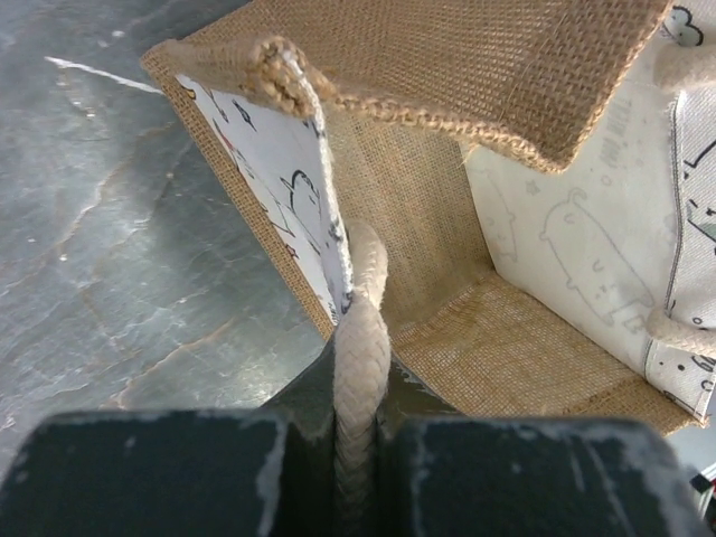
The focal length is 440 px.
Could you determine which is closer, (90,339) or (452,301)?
(90,339)

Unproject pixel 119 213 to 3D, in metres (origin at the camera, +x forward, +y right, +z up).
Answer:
(0.206, -0.117, 0.026)

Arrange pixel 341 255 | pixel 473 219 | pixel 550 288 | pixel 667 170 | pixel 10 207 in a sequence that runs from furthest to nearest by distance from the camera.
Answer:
pixel 473 219 → pixel 550 288 → pixel 10 207 → pixel 667 170 → pixel 341 255

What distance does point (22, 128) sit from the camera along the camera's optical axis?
17.7cm

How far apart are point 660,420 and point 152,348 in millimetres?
261

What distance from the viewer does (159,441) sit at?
33 mm

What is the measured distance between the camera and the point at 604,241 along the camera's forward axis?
20.1 cm

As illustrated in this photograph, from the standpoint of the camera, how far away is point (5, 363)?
216 mm

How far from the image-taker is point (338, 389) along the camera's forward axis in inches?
3.29

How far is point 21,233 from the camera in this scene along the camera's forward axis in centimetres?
19.4

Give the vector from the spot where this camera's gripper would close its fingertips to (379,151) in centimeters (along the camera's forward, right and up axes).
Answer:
(8.5, 1.0, 8.1)

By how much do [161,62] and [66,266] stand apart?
10.7 centimetres

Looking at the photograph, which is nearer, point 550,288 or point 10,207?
point 10,207

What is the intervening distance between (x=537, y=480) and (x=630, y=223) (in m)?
0.19

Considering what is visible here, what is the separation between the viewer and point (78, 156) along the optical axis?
18.9cm

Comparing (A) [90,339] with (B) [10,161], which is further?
(A) [90,339]

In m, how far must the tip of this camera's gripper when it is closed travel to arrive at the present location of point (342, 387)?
0.07

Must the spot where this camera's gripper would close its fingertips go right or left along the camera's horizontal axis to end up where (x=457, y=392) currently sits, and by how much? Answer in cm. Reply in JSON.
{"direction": "right", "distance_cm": 5.2}

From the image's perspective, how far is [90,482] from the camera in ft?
0.10

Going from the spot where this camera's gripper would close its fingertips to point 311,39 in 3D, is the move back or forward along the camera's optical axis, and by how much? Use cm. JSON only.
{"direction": "forward", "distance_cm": 2.6}

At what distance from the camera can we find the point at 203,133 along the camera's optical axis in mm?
193

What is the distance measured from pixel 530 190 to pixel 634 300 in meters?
0.07

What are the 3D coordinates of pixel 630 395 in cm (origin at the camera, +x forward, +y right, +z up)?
(21.1, 12.9, -6.2)

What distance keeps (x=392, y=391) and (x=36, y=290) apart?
20.3 centimetres

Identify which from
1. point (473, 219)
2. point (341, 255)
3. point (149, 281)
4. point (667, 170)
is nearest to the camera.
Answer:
point (341, 255)

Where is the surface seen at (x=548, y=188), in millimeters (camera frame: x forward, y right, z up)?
(214, 90, 39)

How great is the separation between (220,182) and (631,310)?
0.684 feet
